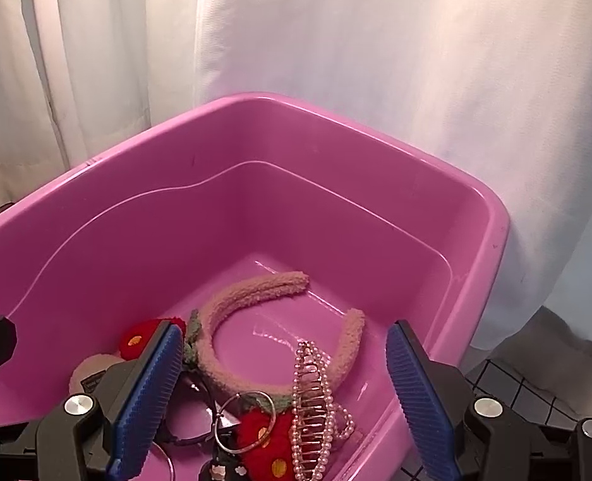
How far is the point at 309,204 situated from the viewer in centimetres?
36.0

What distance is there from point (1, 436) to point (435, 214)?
285 millimetres

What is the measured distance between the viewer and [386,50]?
29.5cm

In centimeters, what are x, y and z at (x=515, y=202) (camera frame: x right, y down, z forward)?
(15.1, -2.5, 23.4)

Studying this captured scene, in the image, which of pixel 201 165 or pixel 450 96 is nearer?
pixel 450 96

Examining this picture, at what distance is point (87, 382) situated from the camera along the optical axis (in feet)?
0.90

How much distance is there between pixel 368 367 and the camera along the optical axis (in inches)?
13.32

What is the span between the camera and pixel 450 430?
0.239 feet

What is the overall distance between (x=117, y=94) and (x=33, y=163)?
160 millimetres

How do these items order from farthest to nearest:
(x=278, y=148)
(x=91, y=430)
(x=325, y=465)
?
(x=278, y=148) > (x=325, y=465) > (x=91, y=430)

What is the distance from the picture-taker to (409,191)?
0.29 metres

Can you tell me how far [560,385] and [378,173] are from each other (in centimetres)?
31.7

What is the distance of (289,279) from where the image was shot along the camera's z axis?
15.21 inches

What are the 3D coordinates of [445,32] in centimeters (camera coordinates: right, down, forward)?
(11.7, -15.9, 25.1)

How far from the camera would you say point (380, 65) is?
12.01 inches

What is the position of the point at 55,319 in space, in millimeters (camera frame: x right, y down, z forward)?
(-188, 63, 259)

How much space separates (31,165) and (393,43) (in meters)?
0.49

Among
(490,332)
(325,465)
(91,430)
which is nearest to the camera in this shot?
(91,430)

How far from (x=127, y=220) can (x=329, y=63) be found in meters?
0.22

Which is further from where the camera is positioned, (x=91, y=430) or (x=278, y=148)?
(x=278, y=148)

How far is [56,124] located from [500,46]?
558mm

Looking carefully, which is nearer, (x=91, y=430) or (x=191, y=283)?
(x=91, y=430)

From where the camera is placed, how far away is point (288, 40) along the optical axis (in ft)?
1.03
